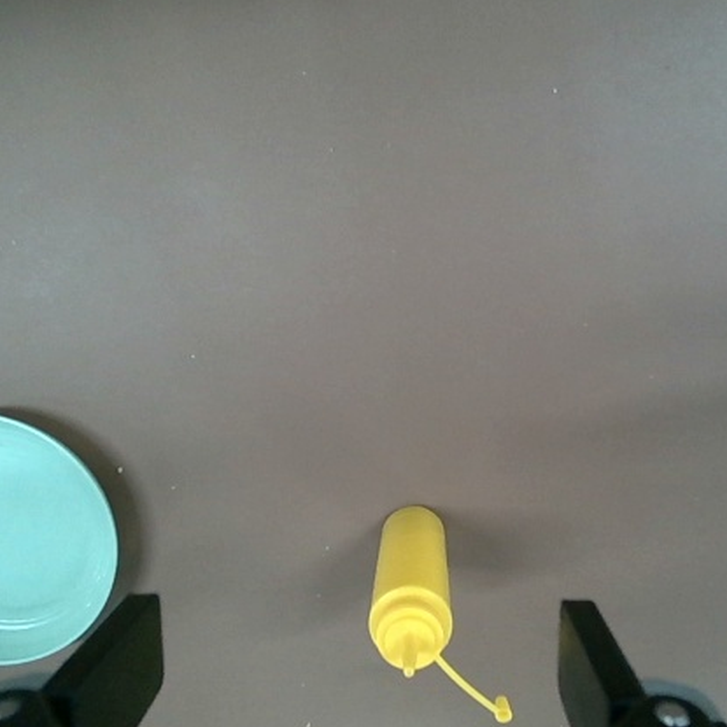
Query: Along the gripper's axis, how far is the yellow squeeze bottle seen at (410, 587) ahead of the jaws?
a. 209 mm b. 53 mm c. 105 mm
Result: a.
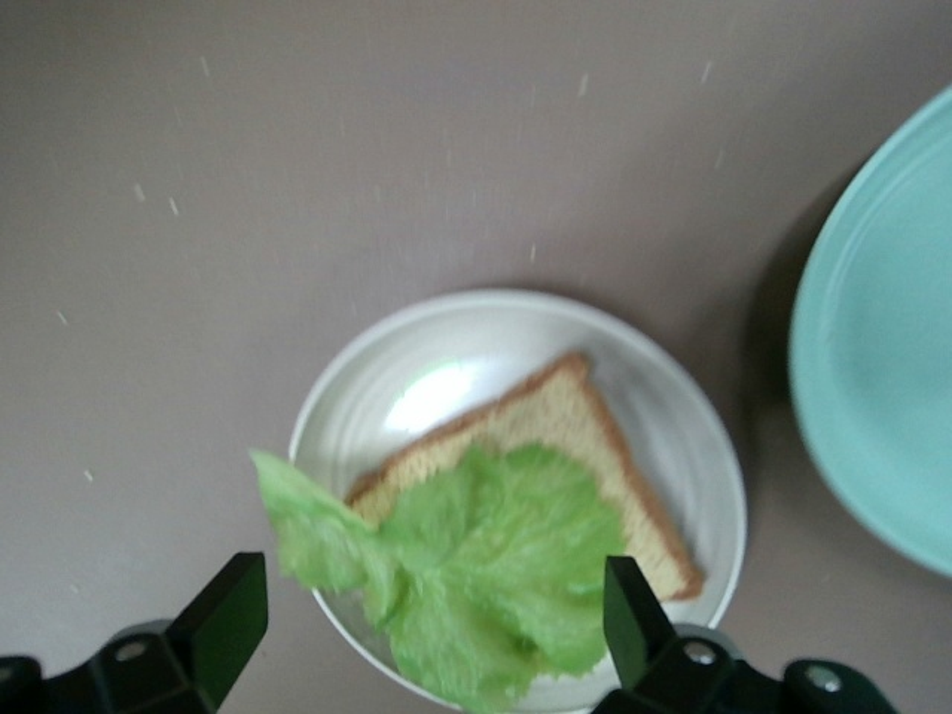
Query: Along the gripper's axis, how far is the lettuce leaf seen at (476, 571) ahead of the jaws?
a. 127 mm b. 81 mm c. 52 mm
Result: b.
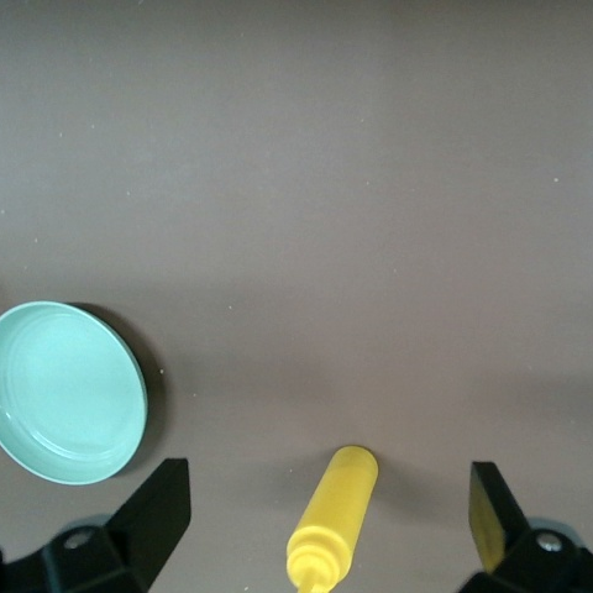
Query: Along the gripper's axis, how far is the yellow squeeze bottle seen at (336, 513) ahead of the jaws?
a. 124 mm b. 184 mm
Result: b.
